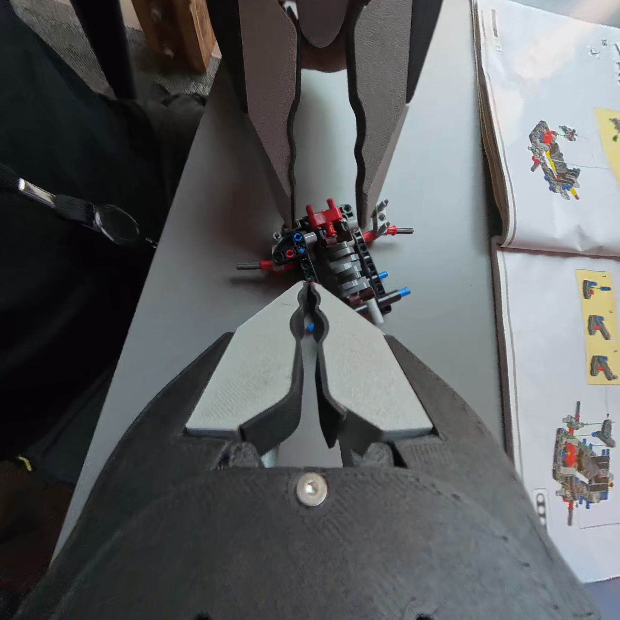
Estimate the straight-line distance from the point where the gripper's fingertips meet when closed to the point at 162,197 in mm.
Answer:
215

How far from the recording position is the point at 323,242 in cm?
17.2

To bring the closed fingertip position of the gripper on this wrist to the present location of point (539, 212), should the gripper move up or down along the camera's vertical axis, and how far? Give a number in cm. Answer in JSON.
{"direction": "up", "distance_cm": 6.9}

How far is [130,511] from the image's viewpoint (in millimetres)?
50

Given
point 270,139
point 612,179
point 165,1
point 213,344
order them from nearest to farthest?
point 213,344 → point 270,139 → point 612,179 → point 165,1

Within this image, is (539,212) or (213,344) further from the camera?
(539,212)

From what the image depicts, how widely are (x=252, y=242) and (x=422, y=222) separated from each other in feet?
0.464

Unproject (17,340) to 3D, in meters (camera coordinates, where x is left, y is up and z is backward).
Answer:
(0.183, -0.019, -0.163)

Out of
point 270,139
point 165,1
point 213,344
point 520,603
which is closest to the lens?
point 520,603

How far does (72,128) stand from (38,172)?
0.046 metres

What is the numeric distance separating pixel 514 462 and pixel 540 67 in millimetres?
370

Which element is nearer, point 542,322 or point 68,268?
point 68,268

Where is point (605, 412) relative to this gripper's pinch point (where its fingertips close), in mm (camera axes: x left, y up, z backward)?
(-251, -101, -68)

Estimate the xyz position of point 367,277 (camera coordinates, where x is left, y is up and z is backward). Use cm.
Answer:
(-4.0, 2.3, -17.9)

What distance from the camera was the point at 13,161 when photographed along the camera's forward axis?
0.469 ft

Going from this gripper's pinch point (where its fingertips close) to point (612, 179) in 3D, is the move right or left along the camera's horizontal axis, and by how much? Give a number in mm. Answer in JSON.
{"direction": "right", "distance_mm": 288}

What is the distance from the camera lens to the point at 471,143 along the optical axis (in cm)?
23.6

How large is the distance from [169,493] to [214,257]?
16.0cm

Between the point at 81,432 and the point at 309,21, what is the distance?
366 mm

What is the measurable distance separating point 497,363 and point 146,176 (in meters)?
0.354

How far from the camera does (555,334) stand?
22.0 cm

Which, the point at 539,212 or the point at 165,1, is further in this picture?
the point at 165,1

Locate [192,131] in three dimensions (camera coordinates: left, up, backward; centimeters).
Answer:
(14.0, 21.2, -30.9)

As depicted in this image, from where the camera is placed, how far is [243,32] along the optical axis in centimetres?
11.4

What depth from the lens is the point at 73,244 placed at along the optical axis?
17.6 cm

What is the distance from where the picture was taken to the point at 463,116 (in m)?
0.239

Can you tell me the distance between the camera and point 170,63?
0.911 metres
